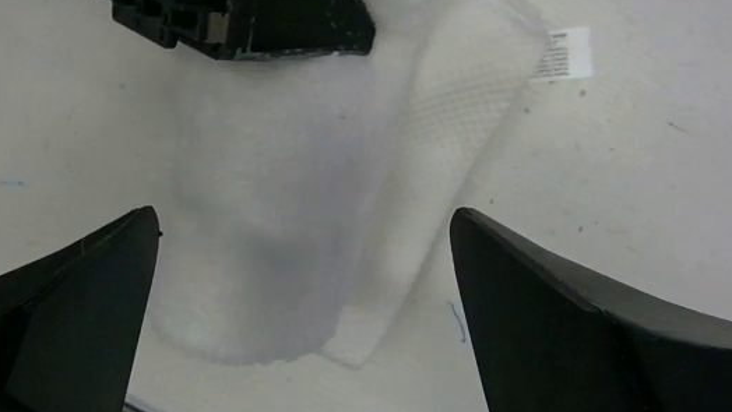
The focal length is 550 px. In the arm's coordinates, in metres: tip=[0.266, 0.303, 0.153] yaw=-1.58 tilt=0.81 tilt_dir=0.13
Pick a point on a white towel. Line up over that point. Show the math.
White towel: at (320, 169)
Going straight down, the gripper lands at: (330, 190)
Offset right in the picture ≈ -0.004 m
Offset up in the picture ≈ 0.008 m
Picture right, in the arm's axes = (cos(yaw), sin(yaw)) = (cos(-1.58), sin(-1.58)) = (-0.009, -1.000)
Picture up, in the arm's axes = (-sin(yaw), cos(yaw)) = (1.000, -0.009)
Move = offset right * picture right + offset up * picture up = -0.004 * (-0.009, -1.000) + 0.008 * (1.000, -0.009) = (0.008, 0.004) m
Goal = tip + move = (0.266, 0.303) + (0.008, 0.004) = (0.274, 0.307) m
Length of the move = sqrt(0.008^2 + 0.004^2) = 0.009 m
Lined up to begin with (within 0.02 m)? 0.009 < 0.02, so yes
